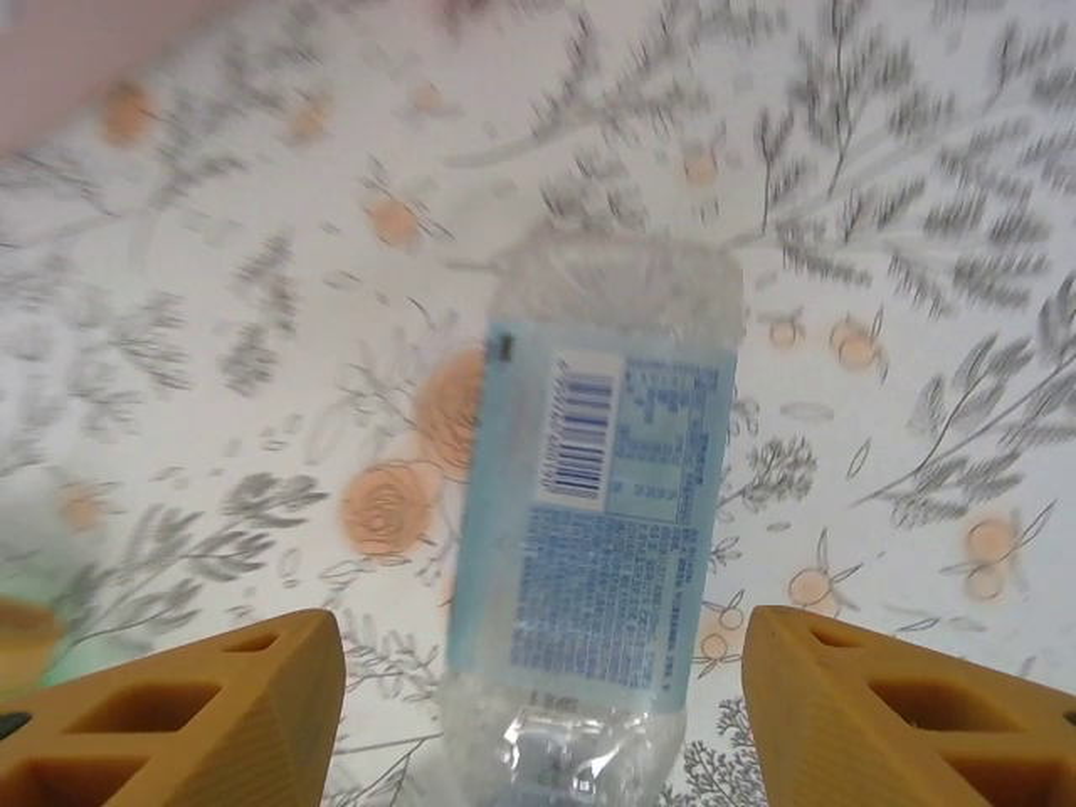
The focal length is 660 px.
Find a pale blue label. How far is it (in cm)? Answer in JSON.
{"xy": [599, 449], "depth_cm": 13.8}
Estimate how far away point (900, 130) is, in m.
0.186
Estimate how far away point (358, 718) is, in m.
0.193
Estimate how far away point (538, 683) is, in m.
0.136
